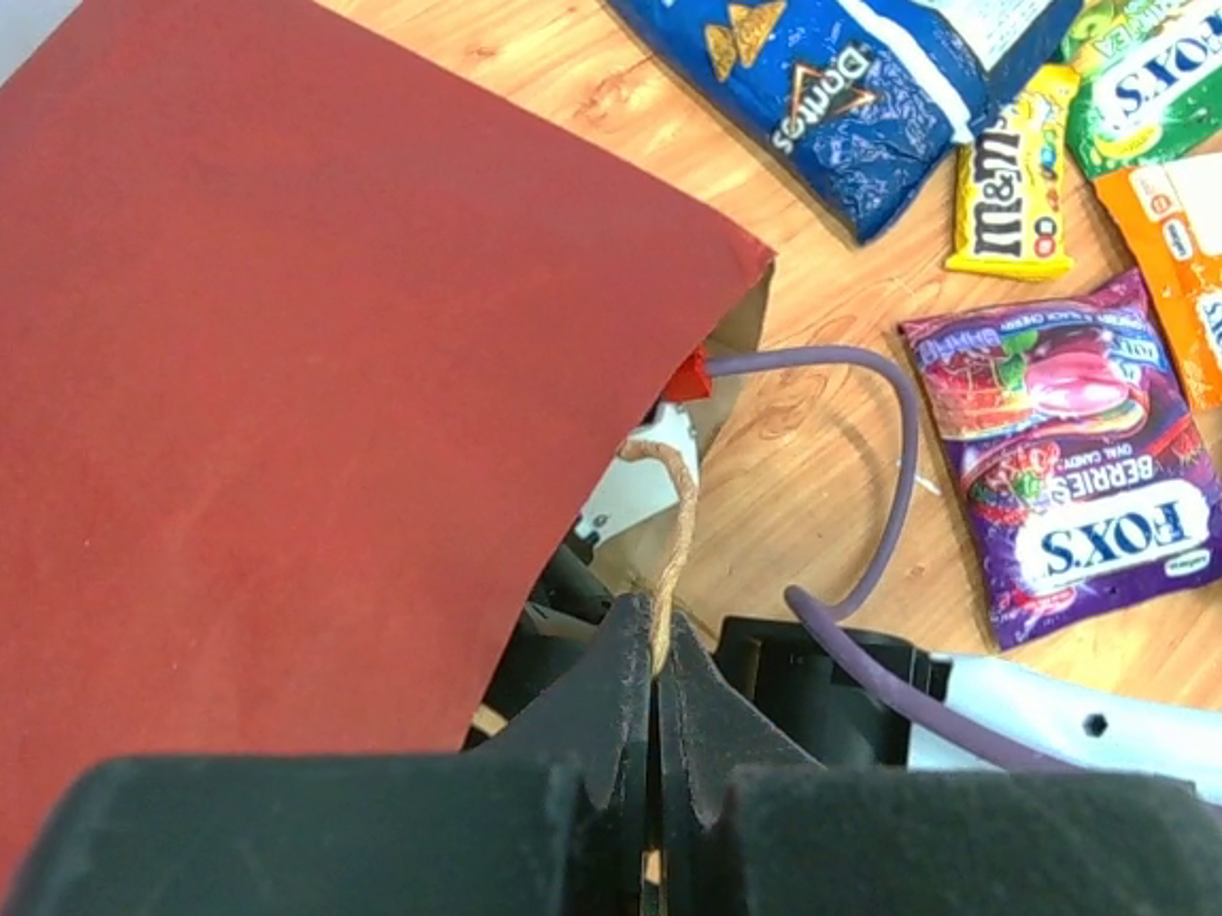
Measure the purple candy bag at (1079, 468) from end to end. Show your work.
Physical size ≈ 15.4 cm
Edge pixels: (1026, 304), (1124, 605)
Size in the image = sqrt((1124 - 1026)^2 + (605 - 304)^2) = 317 px
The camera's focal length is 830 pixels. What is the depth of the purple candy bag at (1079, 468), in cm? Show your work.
Depth = focal length * physical size / size in the image = 830 * 15.4 / 317 = 40.3 cm
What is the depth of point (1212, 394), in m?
0.424
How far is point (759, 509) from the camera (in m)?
0.398
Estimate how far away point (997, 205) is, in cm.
42.6
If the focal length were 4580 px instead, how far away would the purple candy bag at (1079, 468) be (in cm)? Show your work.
Depth = focal length * physical size / size in the image = 4580 * 15.4 / 317 = 222.5 cm
